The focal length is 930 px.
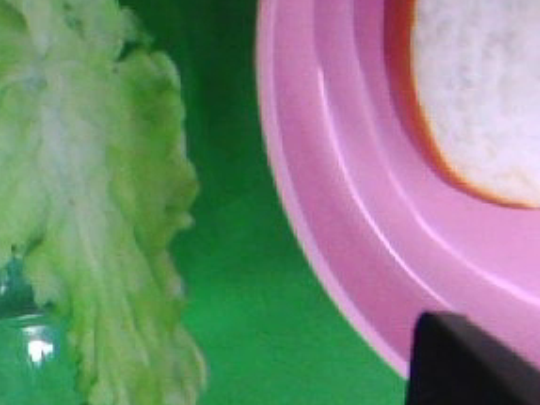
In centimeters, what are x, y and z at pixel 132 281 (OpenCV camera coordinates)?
(-2.2, 1.3, 14.6)

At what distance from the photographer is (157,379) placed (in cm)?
15.1

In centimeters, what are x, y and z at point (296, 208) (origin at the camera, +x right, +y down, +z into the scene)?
(0.5, 0.1, 19.2)

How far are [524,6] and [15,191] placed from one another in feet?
0.379

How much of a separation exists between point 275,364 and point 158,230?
0.118 m

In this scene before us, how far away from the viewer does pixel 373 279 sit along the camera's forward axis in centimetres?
21.2

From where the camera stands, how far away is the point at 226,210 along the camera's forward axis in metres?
0.228

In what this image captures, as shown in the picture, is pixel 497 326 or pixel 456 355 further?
pixel 497 326

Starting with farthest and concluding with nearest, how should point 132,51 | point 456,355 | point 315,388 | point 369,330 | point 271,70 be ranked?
point 315,388, point 369,330, point 271,70, point 132,51, point 456,355

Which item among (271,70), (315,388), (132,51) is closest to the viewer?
(132,51)

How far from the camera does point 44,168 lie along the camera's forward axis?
20.0 centimetres

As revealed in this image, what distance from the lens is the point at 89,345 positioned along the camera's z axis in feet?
0.639

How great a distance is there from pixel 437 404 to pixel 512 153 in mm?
99

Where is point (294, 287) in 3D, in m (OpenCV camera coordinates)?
(0.006, 0.021, 0.238)

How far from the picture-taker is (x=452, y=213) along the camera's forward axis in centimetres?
22.3

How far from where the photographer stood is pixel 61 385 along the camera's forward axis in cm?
24.5

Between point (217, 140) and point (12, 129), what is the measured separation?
0.160 ft

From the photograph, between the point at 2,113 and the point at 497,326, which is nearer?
the point at 2,113

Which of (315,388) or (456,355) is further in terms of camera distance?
(315,388)

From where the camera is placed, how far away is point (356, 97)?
20.7 centimetres

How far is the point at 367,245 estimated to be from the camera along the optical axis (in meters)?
0.213

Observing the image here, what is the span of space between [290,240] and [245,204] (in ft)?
0.049

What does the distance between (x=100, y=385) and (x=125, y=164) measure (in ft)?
0.228
